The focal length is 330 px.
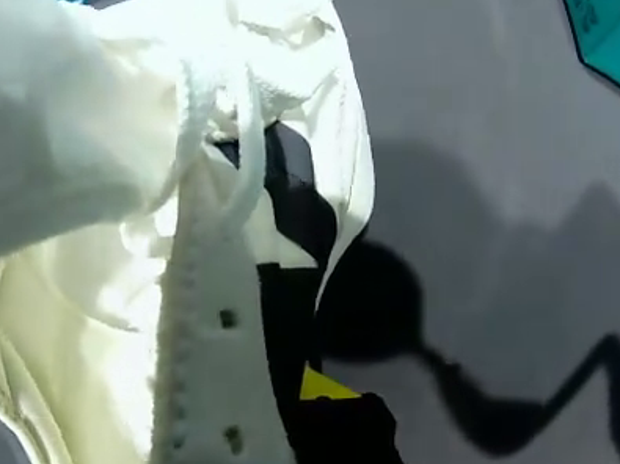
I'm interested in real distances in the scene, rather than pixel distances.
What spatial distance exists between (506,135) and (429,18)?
9.8 cm

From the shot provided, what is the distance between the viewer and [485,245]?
0.172m

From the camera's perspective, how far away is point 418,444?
0.535 ft

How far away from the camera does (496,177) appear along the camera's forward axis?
6.86 inches

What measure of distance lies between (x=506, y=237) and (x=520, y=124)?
75mm

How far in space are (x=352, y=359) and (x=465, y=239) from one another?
9.2cm

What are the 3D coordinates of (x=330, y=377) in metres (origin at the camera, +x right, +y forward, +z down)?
(0.012, 0.173, 0.081)

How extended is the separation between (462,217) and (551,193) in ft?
0.228

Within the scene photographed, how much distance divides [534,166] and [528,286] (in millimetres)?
73

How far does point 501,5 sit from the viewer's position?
0.184 m

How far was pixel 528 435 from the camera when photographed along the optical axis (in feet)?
0.507

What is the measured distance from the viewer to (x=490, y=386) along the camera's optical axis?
0.163m

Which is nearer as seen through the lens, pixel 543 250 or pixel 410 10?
pixel 543 250

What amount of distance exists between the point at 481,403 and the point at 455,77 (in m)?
0.201

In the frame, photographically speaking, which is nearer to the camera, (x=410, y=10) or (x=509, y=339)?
(x=509, y=339)

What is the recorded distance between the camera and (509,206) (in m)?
0.172

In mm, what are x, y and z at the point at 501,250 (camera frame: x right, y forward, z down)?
(111, 170, 9)

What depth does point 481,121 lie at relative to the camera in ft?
0.585

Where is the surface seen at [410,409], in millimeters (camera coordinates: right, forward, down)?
(60, 166, 102)

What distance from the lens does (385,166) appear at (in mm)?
182
